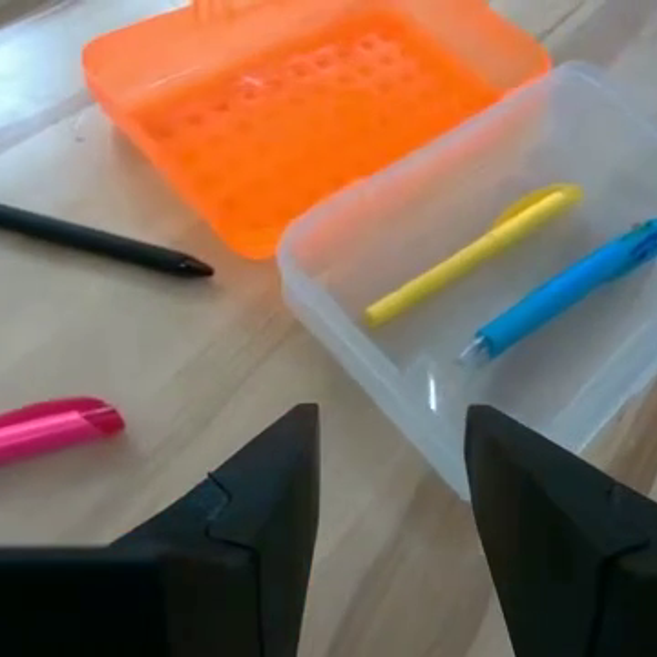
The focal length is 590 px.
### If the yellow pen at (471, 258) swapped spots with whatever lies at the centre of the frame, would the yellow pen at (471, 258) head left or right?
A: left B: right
A

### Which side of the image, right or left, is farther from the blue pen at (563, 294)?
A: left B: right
A

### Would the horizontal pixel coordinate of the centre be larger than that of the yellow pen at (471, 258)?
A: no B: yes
A

